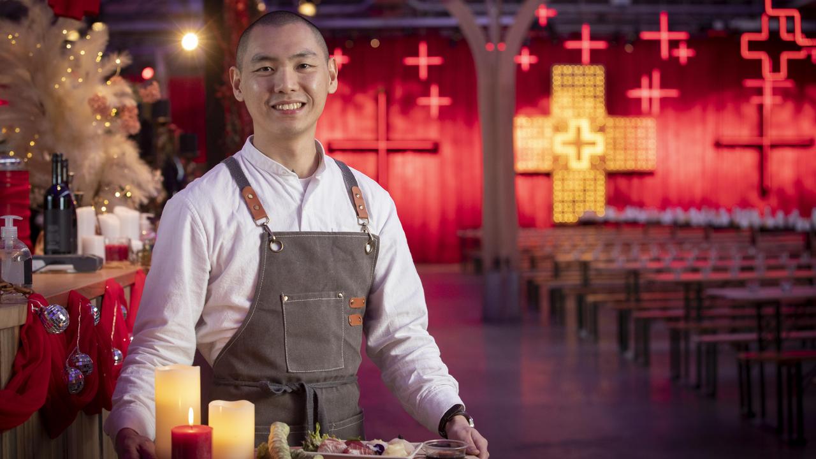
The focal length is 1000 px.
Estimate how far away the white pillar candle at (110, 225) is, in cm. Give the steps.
Opposite edges: (109, 213), (109, 241)
Actual size: about 9.9 cm
Size in the image = 241 - 213 = 28 px
Depth = focal length * actual size / size in the image = 1000 * 9.9 / 28 = 353.6 cm
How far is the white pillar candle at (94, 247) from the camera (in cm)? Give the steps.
Opposite edges: (103, 236), (103, 263)
Actual size: about 8.9 cm
Size in the image = 263 - 236 = 27 px
Depth = focal length * actual size / size in the image = 1000 * 8.9 / 27 = 329.6 cm
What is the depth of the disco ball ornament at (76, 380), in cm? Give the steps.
Opposite edges: (72, 367), (75, 394)
Actual size: about 6.1 cm
Size in the image = sqrt((75 - 72)^2 + (394 - 367)^2) = 27 px
Depth = focal length * actual size / size in the image = 1000 * 6.1 / 27 = 225.9 cm
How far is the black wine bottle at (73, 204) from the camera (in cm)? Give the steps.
Opposite edges: (66, 157), (76, 251)
Actual size: about 30.3 cm
Size in the image = sqrt((76 - 66)^2 + (251 - 157)^2) = 95 px
Depth = focal length * actual size / size in the image = 1000 * 30.3 / 95 = 318.9 cm
